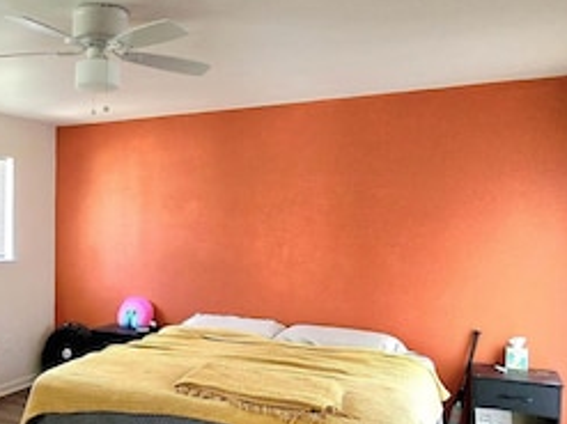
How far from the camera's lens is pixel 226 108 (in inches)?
188

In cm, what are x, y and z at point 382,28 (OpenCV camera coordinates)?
(40, -85, 304)

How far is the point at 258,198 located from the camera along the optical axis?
4.73 m

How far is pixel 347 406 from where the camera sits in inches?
109

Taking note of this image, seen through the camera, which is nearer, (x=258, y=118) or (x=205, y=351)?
(x=205, y=351)

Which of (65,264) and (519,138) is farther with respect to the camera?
(65,264)

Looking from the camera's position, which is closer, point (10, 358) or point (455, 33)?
point (455, 33)

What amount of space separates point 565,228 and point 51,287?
4.03 m

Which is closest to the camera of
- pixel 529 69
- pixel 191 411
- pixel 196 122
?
pixel 191 411

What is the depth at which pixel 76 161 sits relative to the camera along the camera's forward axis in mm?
5235

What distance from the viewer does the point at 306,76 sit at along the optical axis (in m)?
3.88

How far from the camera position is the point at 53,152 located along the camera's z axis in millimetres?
5285

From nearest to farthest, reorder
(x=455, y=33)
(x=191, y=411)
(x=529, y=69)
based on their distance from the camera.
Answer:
(x=191, y=411), (x=455, y=33), (x=529, y=69)

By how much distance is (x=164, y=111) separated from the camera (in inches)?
188

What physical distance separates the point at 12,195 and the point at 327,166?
264 cm

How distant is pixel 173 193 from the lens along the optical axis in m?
4.95

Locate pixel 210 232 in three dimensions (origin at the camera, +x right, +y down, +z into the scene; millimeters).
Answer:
(-634, 172, 4851)

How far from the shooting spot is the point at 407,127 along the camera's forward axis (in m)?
4.44

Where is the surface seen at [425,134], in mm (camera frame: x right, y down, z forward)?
(870, -508, 4408)

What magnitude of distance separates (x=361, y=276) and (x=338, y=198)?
59cm

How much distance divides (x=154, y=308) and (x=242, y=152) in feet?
5.04

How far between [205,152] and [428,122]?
1628mm

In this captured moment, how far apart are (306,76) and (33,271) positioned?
9.75ft
